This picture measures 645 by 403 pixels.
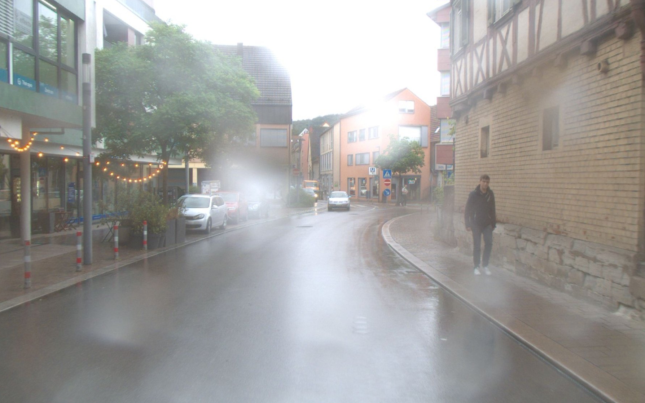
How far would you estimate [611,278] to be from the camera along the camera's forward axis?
7.47 metres

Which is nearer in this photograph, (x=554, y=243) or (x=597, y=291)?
(x=597, y=291)

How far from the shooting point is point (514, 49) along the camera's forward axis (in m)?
10.9

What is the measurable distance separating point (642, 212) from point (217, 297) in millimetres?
5781

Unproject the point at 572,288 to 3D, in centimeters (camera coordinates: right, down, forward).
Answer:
(370, 123, 858)

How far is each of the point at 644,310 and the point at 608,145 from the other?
2.12 m

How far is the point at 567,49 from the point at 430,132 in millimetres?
63160

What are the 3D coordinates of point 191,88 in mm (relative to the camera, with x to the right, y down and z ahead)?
(-4033, -3317, 17877)

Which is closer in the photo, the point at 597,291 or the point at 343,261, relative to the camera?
the point at 597,291

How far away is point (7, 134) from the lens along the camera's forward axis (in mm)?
12528

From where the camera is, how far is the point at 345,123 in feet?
253

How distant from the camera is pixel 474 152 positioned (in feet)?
45.7

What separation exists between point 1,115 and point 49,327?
14.3 ft

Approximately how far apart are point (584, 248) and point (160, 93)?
16771 mm

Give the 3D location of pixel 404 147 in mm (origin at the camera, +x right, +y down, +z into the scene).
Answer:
(7649, -4820, 54200)

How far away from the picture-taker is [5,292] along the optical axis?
31.7ft

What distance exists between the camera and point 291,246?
55.7ft

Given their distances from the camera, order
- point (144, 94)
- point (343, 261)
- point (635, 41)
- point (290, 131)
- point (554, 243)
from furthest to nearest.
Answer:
point (290, 131), point (144, 94), point (343, 261), point (554, 243), point (635, 41)

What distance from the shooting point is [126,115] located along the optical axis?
18.0 m

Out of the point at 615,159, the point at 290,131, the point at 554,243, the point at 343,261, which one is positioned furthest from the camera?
the point at 290,131

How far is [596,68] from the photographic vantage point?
801 cm

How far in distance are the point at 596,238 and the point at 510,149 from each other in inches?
146

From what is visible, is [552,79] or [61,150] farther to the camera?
[61,150]
